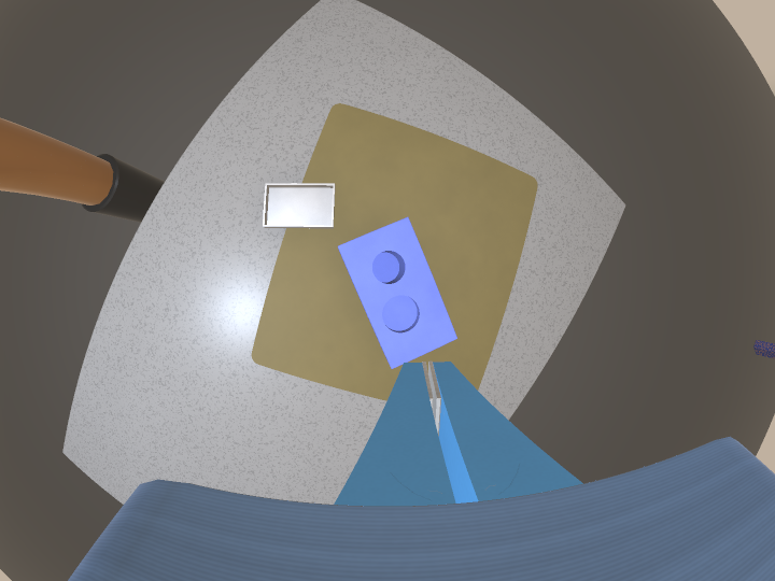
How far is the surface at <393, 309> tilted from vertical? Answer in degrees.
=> 90
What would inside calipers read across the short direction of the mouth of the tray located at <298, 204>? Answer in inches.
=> 2
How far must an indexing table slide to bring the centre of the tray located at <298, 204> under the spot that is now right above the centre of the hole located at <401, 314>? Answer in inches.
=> 7
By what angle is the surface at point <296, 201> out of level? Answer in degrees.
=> 0
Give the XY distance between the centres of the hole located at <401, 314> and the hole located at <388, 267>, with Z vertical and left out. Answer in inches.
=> 2
